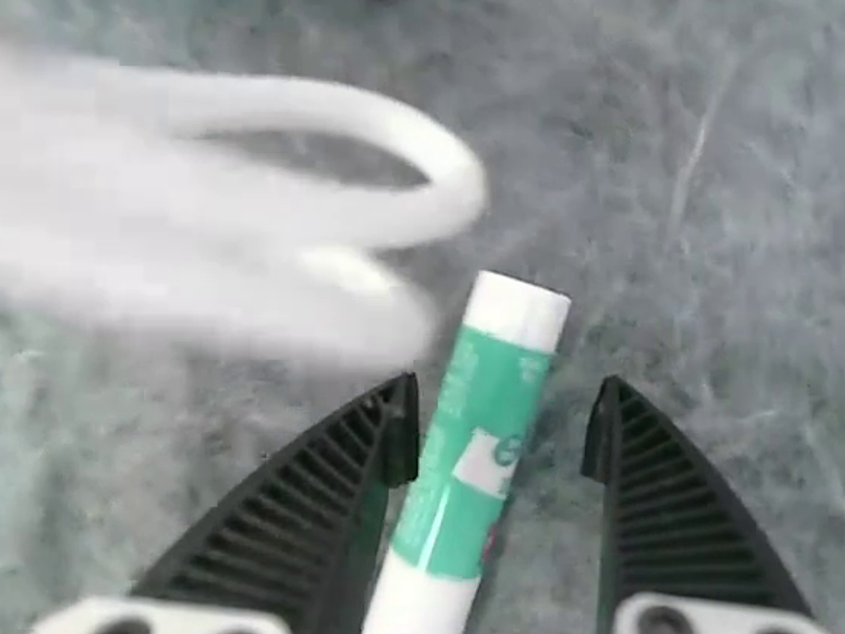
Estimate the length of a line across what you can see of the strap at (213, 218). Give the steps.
Actual size ≈ 6.4 cm
Endpoints: (196, 340), (235, 76)
Size in the image = sqrt((235 - 196)^2 + (340 - 76)^2) = 267 px
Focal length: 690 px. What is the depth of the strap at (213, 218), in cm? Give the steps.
Distance from the camera = focal length * actual size / size in the image = 690 * 6.4 / 267 = 16.5 cm
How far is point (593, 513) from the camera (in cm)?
14.4
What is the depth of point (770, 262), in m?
0.142
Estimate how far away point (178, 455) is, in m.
0.160
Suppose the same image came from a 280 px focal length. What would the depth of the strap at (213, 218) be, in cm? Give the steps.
Distance from the camera = focal length * actual size / size in the image = 280 * 6.4 / 267 = 6.7 cm
